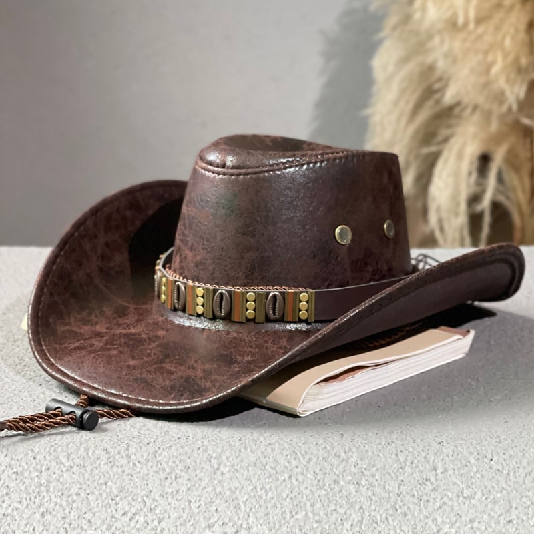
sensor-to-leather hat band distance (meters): 0.80
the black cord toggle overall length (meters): 0.03
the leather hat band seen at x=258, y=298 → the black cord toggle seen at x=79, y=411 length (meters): 0.15
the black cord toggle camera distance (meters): 0.73
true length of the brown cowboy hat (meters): 0.33
